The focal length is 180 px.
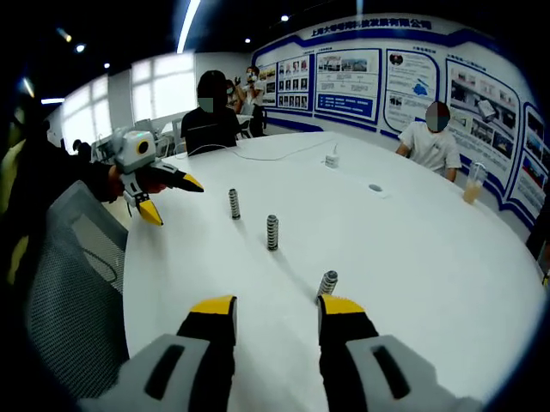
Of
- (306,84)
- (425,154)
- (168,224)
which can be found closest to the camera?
(168,224)

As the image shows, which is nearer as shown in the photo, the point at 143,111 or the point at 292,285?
the point at 292,285

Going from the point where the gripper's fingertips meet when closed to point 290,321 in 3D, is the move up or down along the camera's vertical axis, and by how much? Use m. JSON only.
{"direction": "down", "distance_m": 0.060}

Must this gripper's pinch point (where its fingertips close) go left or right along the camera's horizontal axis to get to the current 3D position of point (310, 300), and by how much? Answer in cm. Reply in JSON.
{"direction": "right", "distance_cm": 3.5}

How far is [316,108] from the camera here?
2.55 m

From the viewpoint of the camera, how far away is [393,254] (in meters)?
0.25

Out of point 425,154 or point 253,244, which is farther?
point 425,154

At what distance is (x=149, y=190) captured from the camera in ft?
0.97

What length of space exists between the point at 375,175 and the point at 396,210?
0.21m

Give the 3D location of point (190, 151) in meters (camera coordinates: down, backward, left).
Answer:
(-0.258, -0.678, 0.373)

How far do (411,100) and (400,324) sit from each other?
2175 mm

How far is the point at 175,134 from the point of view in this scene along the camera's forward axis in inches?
45.79

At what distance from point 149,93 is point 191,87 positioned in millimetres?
1029

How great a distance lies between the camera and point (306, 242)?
0.918ft

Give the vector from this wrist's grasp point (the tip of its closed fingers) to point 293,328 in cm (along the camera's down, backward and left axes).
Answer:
(6.5, -4.2, -1.3)

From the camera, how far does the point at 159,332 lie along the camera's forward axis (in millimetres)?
144

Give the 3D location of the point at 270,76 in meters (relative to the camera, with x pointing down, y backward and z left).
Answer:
(-2.975, -3.173, 0.168)

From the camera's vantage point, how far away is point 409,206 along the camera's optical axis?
0.37m

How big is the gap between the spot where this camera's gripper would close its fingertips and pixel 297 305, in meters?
0.09

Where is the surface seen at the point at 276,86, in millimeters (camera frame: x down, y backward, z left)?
(-2640, -3140, 34)

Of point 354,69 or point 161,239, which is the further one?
point 354,69

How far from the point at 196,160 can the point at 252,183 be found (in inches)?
12.69

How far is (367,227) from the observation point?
0.31m

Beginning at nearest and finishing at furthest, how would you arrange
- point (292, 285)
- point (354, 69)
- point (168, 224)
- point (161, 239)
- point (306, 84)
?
point (292, 285)
point (161, 239)
point (168, 224)
point (354, 69)
point (306, 84)

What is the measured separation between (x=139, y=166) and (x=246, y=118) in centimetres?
210.2

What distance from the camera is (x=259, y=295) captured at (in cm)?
20.3

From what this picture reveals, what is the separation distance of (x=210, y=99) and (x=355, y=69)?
205.6 centimetres
